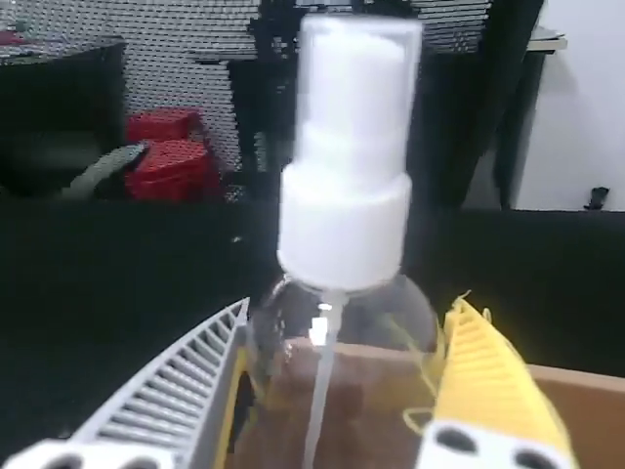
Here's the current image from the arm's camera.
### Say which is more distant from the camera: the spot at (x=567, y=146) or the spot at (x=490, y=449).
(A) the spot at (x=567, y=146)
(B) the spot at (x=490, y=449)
A

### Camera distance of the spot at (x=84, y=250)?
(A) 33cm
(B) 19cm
A

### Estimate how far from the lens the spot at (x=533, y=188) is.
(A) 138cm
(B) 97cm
A

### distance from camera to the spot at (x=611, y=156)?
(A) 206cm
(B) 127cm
B

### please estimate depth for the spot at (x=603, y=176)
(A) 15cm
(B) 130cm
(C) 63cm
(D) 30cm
B

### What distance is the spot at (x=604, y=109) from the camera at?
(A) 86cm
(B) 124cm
B

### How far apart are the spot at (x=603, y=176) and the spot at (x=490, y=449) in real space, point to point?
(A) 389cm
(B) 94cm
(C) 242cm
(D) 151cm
D

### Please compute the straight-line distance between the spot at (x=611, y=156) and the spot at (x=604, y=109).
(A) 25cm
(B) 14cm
B

